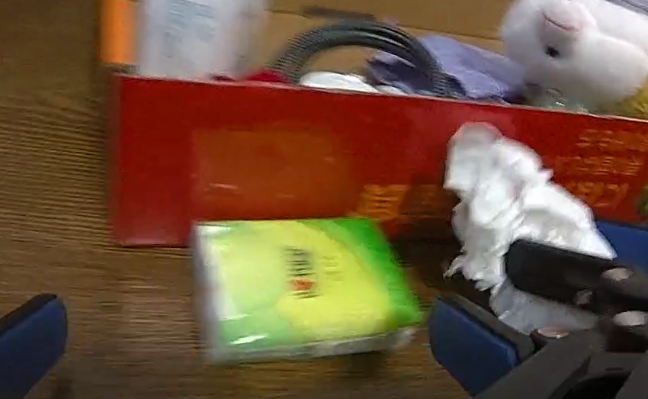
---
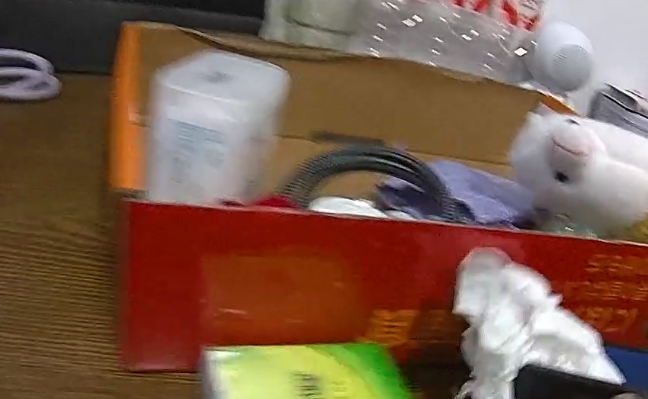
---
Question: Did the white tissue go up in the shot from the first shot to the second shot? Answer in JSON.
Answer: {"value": "no"}

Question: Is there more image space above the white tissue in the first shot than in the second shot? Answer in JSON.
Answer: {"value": "no"}

